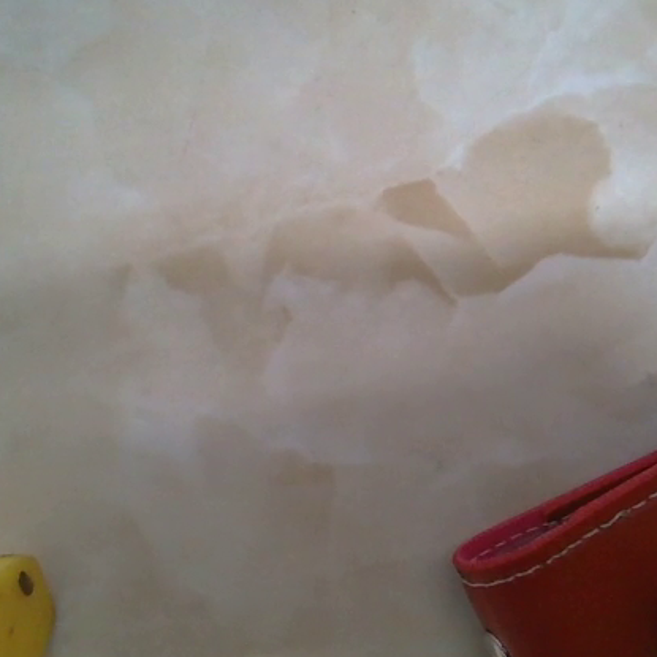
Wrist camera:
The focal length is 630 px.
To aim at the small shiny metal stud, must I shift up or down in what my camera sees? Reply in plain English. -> Should be down.
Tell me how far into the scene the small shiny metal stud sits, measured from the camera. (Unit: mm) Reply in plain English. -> The camera is 98 millimetres from the small shiny metal stud.
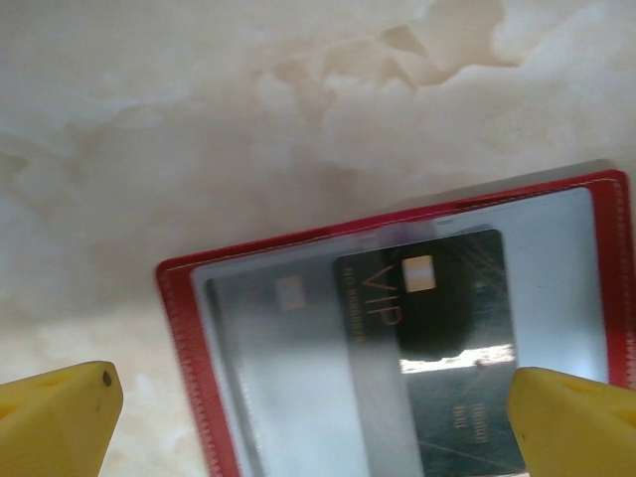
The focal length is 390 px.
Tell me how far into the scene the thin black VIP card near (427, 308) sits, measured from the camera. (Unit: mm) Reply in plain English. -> The camera is 134 millimetres from the thin black VIP card near (427, 308).
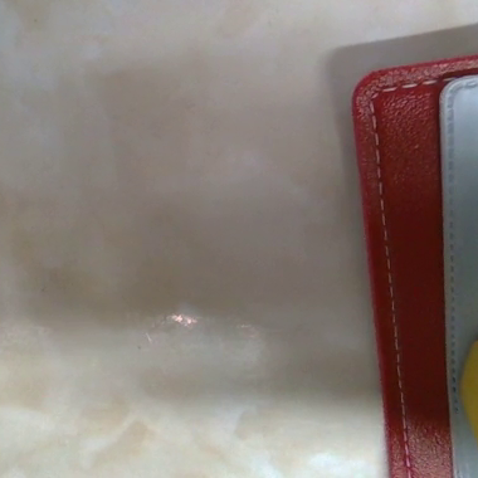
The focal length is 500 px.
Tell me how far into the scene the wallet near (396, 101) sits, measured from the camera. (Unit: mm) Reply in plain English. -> The camera is 86 millimetres from the wallet near (396, 101).
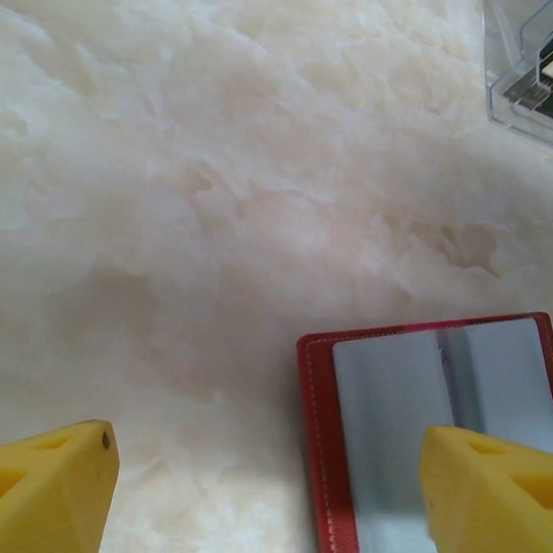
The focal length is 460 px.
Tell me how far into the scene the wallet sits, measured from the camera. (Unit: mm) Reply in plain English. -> The camera is 197 millimetres from the wallet.
